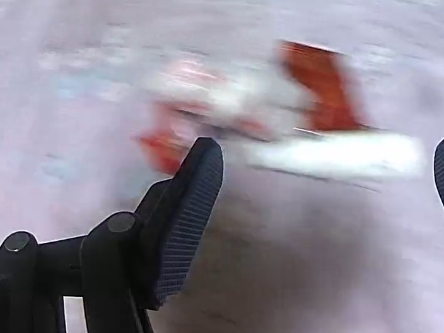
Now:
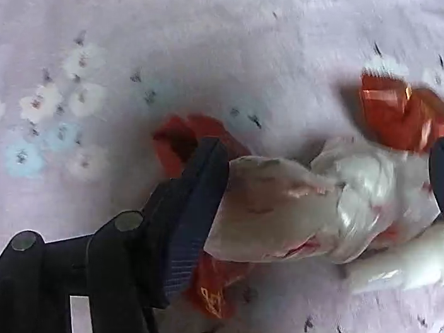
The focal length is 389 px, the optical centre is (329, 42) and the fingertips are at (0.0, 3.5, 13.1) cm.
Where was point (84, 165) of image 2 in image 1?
[117, 93]
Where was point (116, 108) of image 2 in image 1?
[138, 62]
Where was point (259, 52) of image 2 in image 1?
[240, 38]
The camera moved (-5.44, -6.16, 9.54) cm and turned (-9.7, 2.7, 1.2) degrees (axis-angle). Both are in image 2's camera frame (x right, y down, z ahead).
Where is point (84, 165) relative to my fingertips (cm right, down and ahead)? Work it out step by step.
Match in image 1: (117, 93)
Lens distortion: too large to triangulate
Estimated depth ≈ 15.6 cm
Right of the camera ≈ -12.0 cm
Down from the camera ≈ 6.0 cm
From the fingertips = (right, down, depth) − fingertips = (-12.0, 6.0, 15.6) − (0.0, 3.5, 13.1) = (-12.0, 2.5, 2.5) cm
Between the fingers? no
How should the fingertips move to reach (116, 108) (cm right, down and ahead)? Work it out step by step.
Match in image 1: (138, 62)
Lens distortion: noticeable, but triangulation still works here
Without the rotation = (138, 62) rotated by (9.7, -2.7, -1.2) degrees = (113, 0)
Parallax in y = 0 − 108 = -108 px
Pixels from centre = 0 − 42 = -42 px
Depth = (focal length × move down − pixels from centre × move ahead) / parallax = (389 × (-6.16) − (-42) × 9.54) / (-108) = (-2396.24 − (-400.68)) / (-108) = -1995.56 / (-108) = 18.5 cm
Right of the camera ≈ -11.5 cm
Down from the camera ≈ 3.6 cm
From the fingertips = (right, down, depth) − fingertips = (-11.5, 3.6, 18.5) − (0.0, 3.5, 13.1) = (-11.5, 0.1, 5.4) cm
Between the fingers? no
